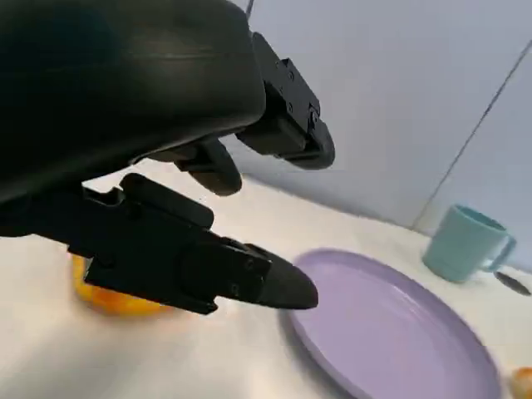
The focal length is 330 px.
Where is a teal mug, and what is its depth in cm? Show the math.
Position in the image: (465, 243)
Edges: (450, 281), (487, 217)
Size in the image = sqrt((487 - 450)**2 + (281 - 217)**2) = 74 px
Real size ~ 10.1 cm
Distance from the camera = focal length * real size / size in the image = 330 * 10.1 / 74 = 45.0 cm
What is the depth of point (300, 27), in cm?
45.0
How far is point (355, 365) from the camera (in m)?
0.251
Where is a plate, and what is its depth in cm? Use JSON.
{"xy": [391, 333], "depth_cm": 29.9}
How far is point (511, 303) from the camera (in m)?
0.433
